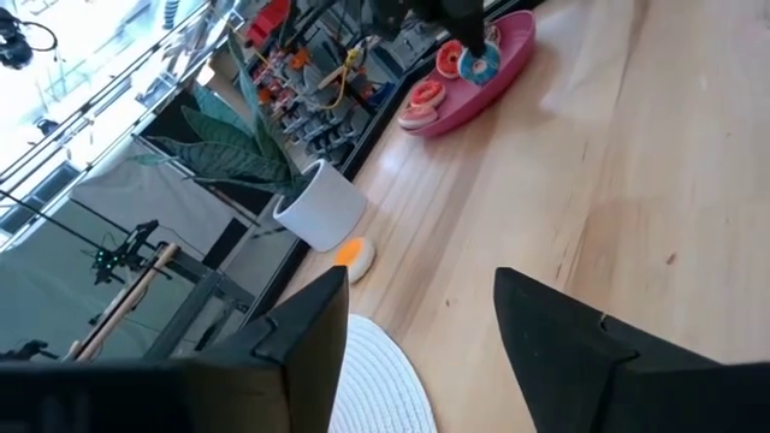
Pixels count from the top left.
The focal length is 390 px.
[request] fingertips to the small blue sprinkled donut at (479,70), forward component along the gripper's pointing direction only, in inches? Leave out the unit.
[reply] 13.9
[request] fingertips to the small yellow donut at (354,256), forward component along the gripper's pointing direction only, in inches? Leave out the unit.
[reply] 9.7
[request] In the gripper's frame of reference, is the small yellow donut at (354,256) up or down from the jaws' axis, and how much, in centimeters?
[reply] down: 10.7
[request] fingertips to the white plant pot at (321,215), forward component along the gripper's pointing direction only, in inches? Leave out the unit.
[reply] 13.1
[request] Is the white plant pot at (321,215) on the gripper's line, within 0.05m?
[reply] no
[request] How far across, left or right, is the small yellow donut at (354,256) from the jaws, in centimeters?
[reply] left: 4.4
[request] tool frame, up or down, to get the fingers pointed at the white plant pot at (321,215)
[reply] down
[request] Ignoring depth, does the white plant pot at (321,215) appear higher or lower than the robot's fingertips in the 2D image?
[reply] higher
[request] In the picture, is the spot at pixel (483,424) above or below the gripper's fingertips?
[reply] below
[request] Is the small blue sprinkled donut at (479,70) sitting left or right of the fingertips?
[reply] right
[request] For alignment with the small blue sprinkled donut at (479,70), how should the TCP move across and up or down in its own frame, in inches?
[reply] right: 3.4, then up: 2.5
